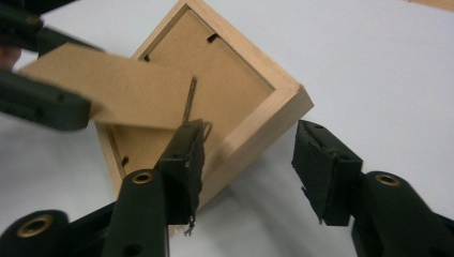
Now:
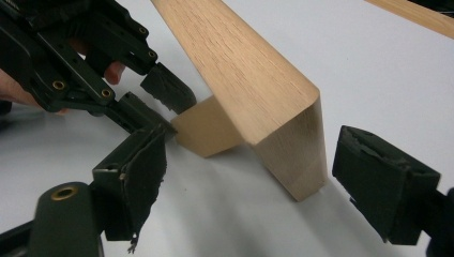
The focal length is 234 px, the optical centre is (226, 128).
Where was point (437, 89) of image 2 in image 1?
[368, 46]
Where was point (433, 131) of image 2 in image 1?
[367, 88]
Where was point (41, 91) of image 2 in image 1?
moved
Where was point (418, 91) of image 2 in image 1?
[350, 51]
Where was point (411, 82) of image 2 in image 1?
[343, 44]
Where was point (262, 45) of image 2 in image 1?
moved
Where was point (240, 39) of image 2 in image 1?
moved
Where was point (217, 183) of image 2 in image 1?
hidden
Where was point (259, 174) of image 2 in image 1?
hidden
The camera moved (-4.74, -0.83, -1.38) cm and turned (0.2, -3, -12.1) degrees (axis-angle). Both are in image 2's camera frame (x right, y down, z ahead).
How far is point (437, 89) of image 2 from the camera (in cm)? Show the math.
Match in image 1: (368, 46)
Lens distortion: small
Corrected for the turn = (368, 46) rotated by (-0.2, 3, 12.1) degrees = (400, 78)
Parallax in x = 400 − 437 = -37 px
Pixels from centre = 400 − 226 = 174 px
Depth = (focal length × move right − pixels from centre × move ahead) / parallax = (234 × (-4.74) − 174 × (-1.38)) / (-37) = (-1109.16 − (-240.12)) / (-37) = -869.04 / (-37) = 23.5 cm
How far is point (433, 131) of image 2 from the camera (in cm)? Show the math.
Match in image 1: (367, 88)
Lens distortion: small
Corrected for the turn = (367, 88) rotated by (-0.2, 3, 12.1) degrees = (390, 120)
Parallax in x = 390 − 433 = -43 px
Pixels from centre = 390 − 226 = 164 px
Depth = (focal length × move right − pixels from centre × move ahead) / parallax = (234 × (-4.74) − 164 × (-1.38)) / (-43) = (-1109.16 − (-226.32)) / (-43) = -882.84 / (-43) = 20.5 cm
